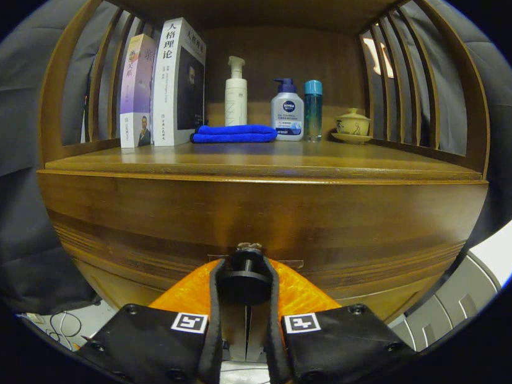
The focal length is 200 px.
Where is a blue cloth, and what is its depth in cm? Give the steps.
Location: (242, 133)
Edges: (194, 134), (276, 134)
Span in the image = 276 - 194 = 82 px
True span ≈ 13.5 cm
Distance from the camera = focal length * true span / span in the image = 200 * 13.5 / 82 = 32.9 cm
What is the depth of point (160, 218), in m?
0.152
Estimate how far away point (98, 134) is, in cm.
26.8
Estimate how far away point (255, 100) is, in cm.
45.8
